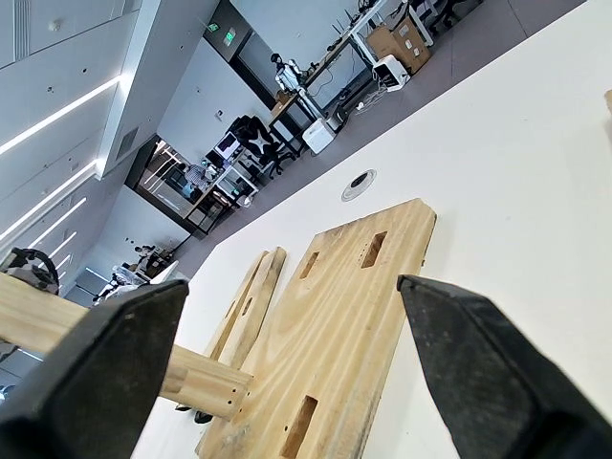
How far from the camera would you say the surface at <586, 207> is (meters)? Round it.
0.16 m
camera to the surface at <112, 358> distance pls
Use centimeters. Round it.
6 cm
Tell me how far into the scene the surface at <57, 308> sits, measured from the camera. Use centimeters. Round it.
23 cm
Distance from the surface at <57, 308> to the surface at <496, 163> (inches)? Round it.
14 in
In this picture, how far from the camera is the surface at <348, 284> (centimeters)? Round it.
23 cm
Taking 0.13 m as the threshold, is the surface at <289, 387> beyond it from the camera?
yes
